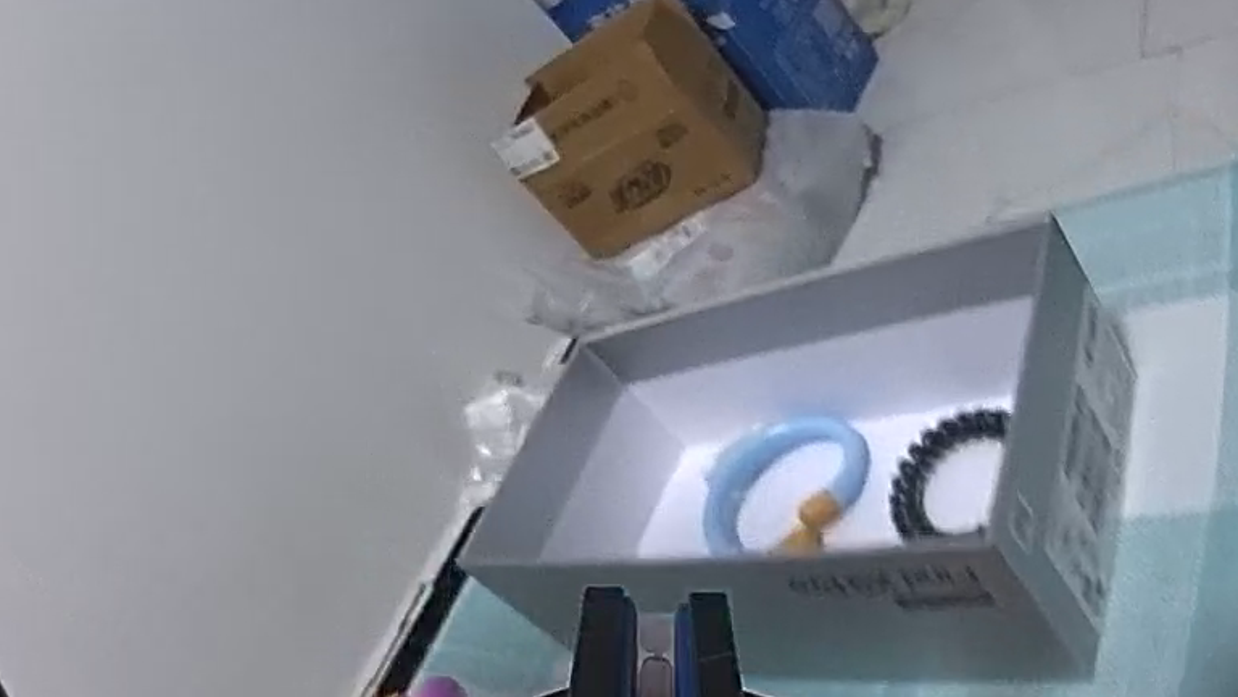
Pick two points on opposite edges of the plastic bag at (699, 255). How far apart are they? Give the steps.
True size ≈ 44.3 cm
Opposite edges: (588, 332), (871, 138)
Size in pixels = sqrt((871 - 588)^2 + (332 - 138)^2) = 343 px
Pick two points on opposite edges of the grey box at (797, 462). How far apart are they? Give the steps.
True size ≈ 11.3 cm
Opposite edges: (797, 281), (797, 673)
Size in pixels = 673 - 281 = 392 px
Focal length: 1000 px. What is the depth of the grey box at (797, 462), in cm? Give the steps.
Depth = focal length * true size / size in pixels = 1000 * 11.3 / 392 = 28.8 cm
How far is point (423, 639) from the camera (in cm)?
111.8
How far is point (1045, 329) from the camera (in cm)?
21.3
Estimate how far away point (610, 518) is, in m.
0.347
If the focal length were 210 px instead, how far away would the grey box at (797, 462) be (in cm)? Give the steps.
Depth = focal length * true size / size in pixels = 210 * 11.3 / 392 = 6.1 cm
